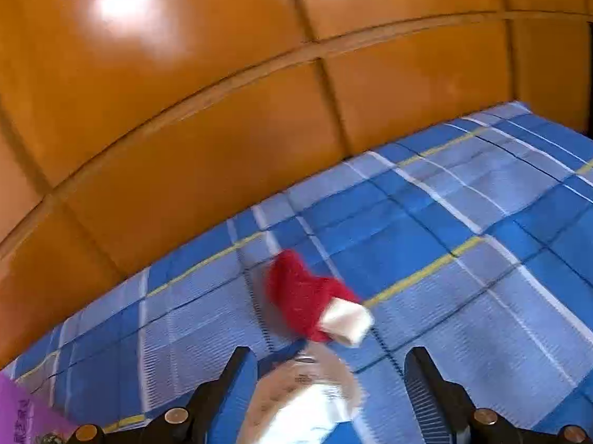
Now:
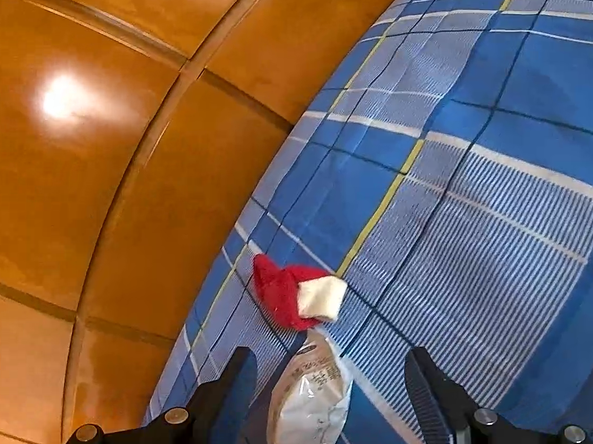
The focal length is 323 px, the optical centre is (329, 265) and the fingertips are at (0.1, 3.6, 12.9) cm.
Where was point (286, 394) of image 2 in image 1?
[287, 396]
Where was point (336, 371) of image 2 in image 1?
[350, 393]
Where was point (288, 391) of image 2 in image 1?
[291, 393]
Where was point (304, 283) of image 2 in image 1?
[338, 299]
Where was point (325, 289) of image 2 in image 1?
[355, 315]
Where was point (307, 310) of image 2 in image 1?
[329, 324]
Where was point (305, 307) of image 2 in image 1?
[328, 321]
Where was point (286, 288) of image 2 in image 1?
[319, 295]
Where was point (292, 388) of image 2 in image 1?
[296, 391]
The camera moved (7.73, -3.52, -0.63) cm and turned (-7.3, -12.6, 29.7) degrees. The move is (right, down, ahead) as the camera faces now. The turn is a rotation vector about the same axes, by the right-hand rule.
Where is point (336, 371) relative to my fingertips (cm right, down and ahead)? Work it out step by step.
In image 1: (350, 393)
Lens distortion: small
With the camera's turn undone = (350, 393) rotated by (7.3, 12.6, -29.7) degrees = (471, 309)
Disparity in x = 471 − 336 = 135 px
Pixels from centre = 471 − 329 = 142 px
Depth = (focal length × move right − pixels from centre × move ahead) / disparity = (323 × 7.73 − 142 × (-0.63)) / 135 = (2496.79 − (-89.46)) / 135 = 2586.25 / 135 = 19.2 cm
Right of the camera ≈ 0.5 cm
Down from the camera ≈ 6.5 cm
Offset = (right, down, depth) − fingertips = (0.5, 6.5, 19.2) − (0.1, 3.6, 12.9) = (0.4, 2.9, 6.3) cm
Between the fingers? no
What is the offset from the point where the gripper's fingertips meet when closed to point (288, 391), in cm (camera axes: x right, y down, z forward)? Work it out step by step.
In image 1: (291, 393)
Lens distortion: small
With the camera's turn undone = (291, 393) rotated by (7.3, 12.6, -29.7) degrees = (416, 335)
Disparity in x = 416 − 288 = 128 px
Pixels from centre = 416 − 329 = 87 px
Depth = (focal length × move right − pixels from centre × move ahead) / disparity = (323 × 7.73 − 87 × (-0.63)) / 128 = (2496.79 − (-54.81)) / 128 = 2551.6 / 128 = 19.9 cm
Right of the camera ≈ -2.6 cm
Down from the camera ≈ 8.2 cm
Offset = (right, down, depth) − fingertips = (-2.6, 8.2, 19.9) − (0.1, 3.6, 12.9) = (-2.7, 4.6, 7.0) cm
Between the fingers? no
